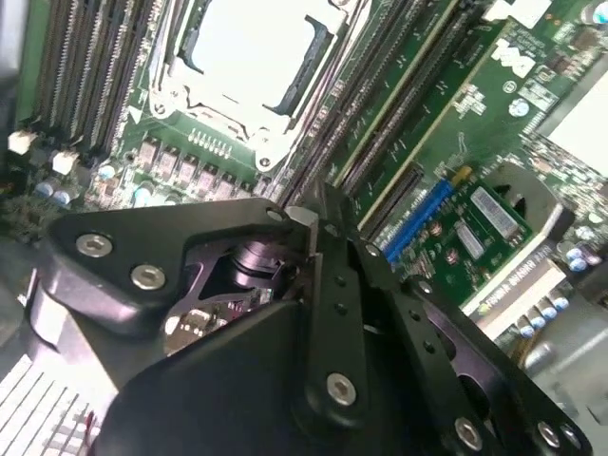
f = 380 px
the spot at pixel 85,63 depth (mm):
168
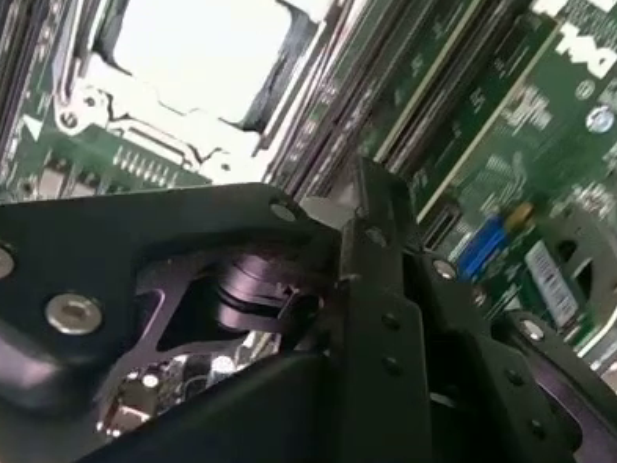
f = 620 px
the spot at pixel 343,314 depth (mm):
96
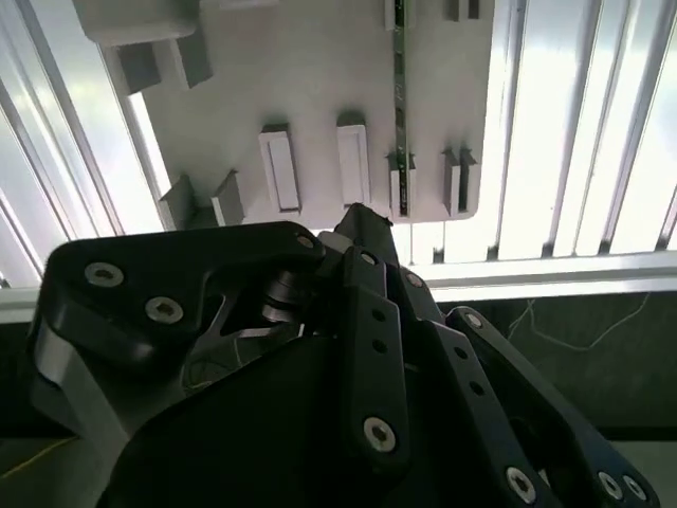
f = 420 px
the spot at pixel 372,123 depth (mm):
257
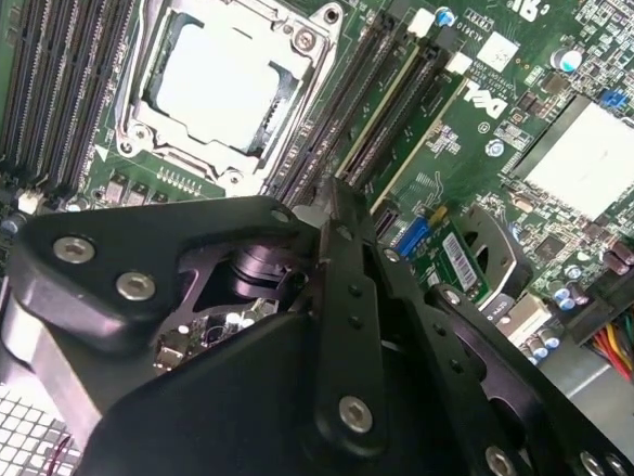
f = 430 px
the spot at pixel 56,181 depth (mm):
204
